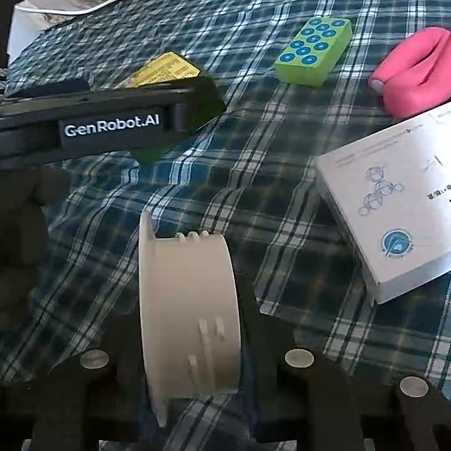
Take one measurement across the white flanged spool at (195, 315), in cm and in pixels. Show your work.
True span ≈ 2.4 cm
Edge pixels: (140, 319), (238, 313)
Span in pixels = √((238 - 140)² + (319 - 313)²) = 98 px
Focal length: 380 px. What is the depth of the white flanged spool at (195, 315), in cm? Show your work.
Distance from the camera = focal length × true span / span in pixels = 380 × 2.4 / 98 = 9.3 cm
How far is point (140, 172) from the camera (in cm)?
23.1
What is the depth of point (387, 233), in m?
0.116
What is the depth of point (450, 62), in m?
0.151
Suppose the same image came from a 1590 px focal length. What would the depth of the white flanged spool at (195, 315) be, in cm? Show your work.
Distance from the camera = focal length × true span / span in pixels = 1590 × 2.4 / 98 = 38.9 cm
